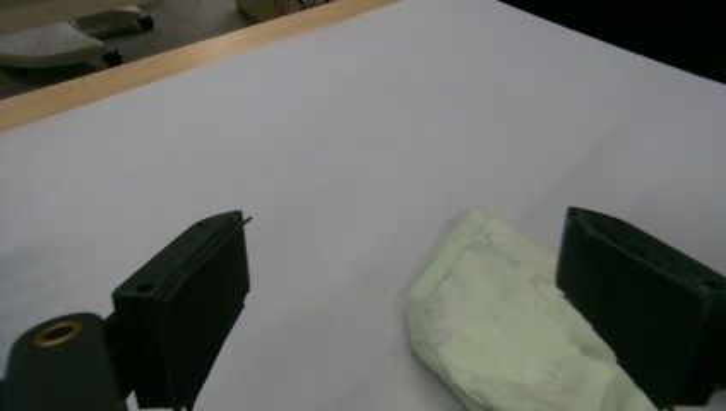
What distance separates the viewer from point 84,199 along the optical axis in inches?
9.95

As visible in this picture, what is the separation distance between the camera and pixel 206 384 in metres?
0.179

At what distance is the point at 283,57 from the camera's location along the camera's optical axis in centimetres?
38.9

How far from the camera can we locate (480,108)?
0.339m

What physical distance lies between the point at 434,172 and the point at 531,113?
0.127 m

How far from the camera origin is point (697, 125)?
1.092 feet

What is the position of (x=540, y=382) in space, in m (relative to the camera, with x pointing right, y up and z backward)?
(0.089, -0.089, -0.185)

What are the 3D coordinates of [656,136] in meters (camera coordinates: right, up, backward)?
(0.256, 0.061, -0.322)

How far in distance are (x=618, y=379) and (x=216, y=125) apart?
1.052 ft

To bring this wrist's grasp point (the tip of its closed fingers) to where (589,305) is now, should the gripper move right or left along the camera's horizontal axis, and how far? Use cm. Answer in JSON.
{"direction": "right", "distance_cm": 4.2}

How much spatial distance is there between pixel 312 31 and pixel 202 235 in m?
0.409

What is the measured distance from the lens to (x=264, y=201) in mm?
258

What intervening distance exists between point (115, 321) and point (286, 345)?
0.142 meters

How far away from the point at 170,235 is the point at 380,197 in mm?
141

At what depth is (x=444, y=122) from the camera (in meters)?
0.325

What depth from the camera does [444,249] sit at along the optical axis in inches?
9.31

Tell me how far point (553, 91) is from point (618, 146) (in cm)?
8.7

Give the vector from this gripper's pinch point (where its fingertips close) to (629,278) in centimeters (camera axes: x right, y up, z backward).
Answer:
(4.3, -0.7, 4.1)

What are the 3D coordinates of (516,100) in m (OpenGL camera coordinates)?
(0.145, 0.100, -0.351)

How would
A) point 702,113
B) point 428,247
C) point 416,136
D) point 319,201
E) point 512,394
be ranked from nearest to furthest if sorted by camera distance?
point 512,394, point 428,247, point 319,201, point 416,136, point 702,113

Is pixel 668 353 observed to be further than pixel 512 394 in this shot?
No

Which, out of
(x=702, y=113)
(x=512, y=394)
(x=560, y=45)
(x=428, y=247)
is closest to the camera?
(x=512, y=394)

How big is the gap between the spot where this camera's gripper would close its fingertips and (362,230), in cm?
13.2

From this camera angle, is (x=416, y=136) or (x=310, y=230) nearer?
(x=310, y=230)

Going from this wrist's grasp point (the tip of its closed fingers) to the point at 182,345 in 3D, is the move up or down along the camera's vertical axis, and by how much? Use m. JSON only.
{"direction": "down", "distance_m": 0.018}

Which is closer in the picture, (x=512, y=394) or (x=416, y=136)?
(x=512, y=394)

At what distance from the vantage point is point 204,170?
27.6 cm
